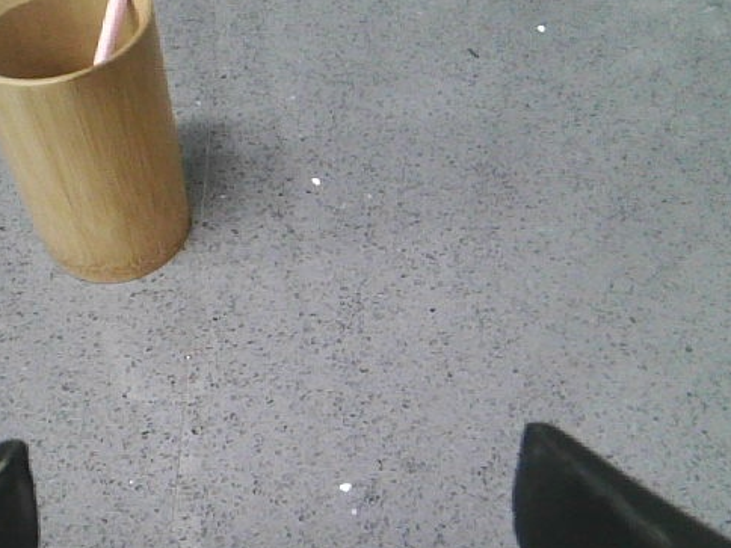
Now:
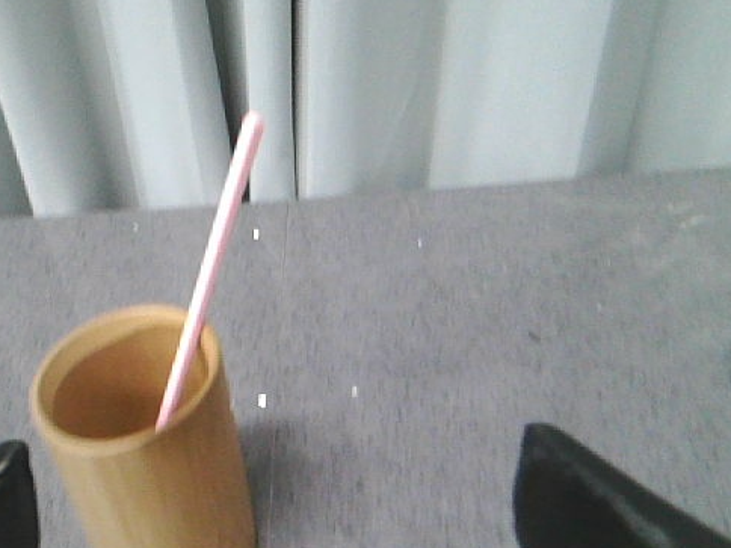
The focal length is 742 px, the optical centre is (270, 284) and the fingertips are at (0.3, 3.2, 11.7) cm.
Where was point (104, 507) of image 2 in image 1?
[36, 153]
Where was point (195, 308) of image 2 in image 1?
out of view
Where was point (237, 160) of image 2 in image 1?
out of view
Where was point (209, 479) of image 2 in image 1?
[142, 136]
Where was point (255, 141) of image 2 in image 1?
out of view
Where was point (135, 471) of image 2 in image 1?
[65, 114]
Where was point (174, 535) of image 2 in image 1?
[108, 188]
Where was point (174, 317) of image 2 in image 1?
out of view
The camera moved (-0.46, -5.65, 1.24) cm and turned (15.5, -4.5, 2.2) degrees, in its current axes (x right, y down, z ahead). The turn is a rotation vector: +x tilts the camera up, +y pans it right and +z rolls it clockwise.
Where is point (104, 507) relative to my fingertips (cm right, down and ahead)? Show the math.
In image 1: (36, 153)
Lens distortion: small
With the camera's turn undone = (36, 153) rotated by (-15.5, 4.5, -2.2) degrees = (100, 364)
Shift in y = 364 - 507 = -143 px
Pixels from centre = 364 - 284 = 80 px
Depth = (focal length · move down - pixels from centre · move ahead) / shift = (742 · (-5.65) - 80 · 1.24) / (-143) = (-4192.3 - 99.2) / (-143) = -4291.5 / (-143) = 30.0 cm
Right of the camera = (x - centre x) · depth / focal length = (104 - 270) · 30.0 / 742 = -6.7 cm
Down from the camera = (y - centre y) · depth / focal length = (507 - 284) · 30.0 / 742 = 9.0 cm
Offset = (right, down, depth) - fingertips = (-6.7, 9.0, 30.0) - (0.3, 3.2, 11.7) = (-7.0, 5.8, 18.3) cm
Between the fingers? no
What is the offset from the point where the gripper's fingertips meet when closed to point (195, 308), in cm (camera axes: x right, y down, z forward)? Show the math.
In image 1: out of view, so can't triangulate
Estimated depth ≈ 32.3 cm
Right of the camera = (x - centre x) · depth / focal length = (195 - 270) · 32.3 / 742 = -3.3 cm
Down from the camera = (y - centre y) · depth / focal length = (308 - 284) · 32.3 / 742 = 1.0 cm
Offset = (right, down, depth) - fingertips = (-3.3, 1.0, 32.3) - (0.3, 3.2, 11.7) = (-3.6, -2.2, 20.6) cm
Between the fingers? no
